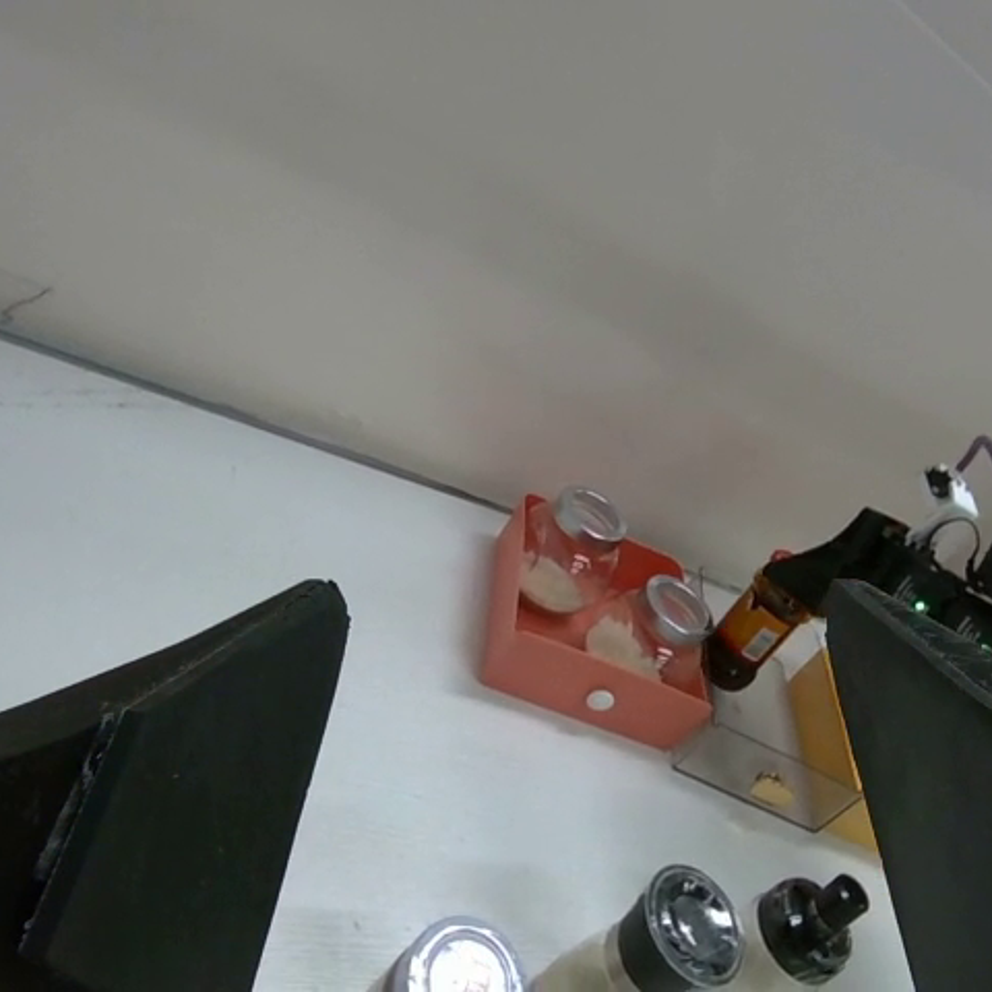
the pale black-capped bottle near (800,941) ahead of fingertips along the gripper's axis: 1.8 centimeters
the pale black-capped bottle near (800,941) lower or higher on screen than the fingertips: lower
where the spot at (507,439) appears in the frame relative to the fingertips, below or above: above
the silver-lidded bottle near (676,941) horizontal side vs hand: right
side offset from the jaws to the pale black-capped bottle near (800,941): right 11.6 centimeters
